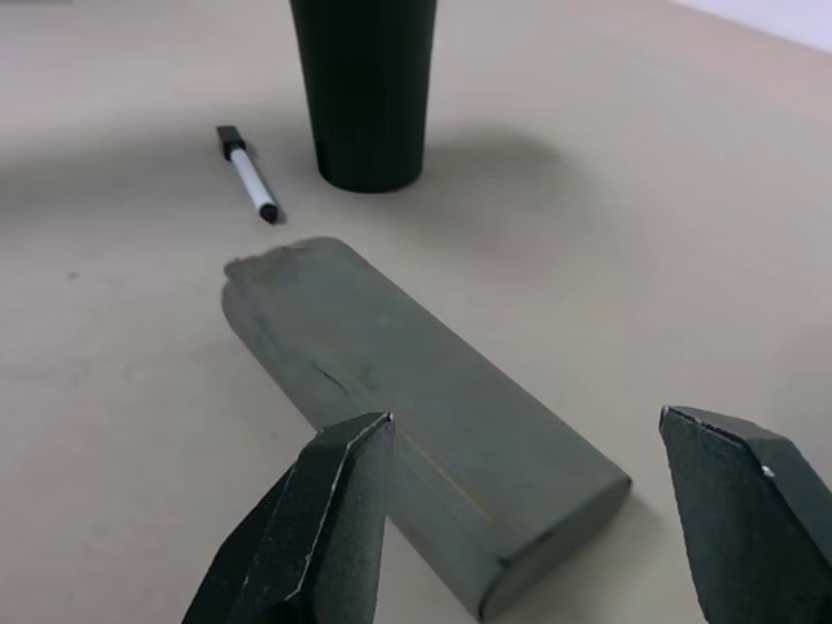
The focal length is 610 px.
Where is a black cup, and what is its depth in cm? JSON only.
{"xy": [365, 49], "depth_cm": 25.7}
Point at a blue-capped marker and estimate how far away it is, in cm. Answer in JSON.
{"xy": [232, 144], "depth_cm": 32.2}
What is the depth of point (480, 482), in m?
0.153
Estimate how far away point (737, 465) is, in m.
0.079
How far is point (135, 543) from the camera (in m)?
0.170
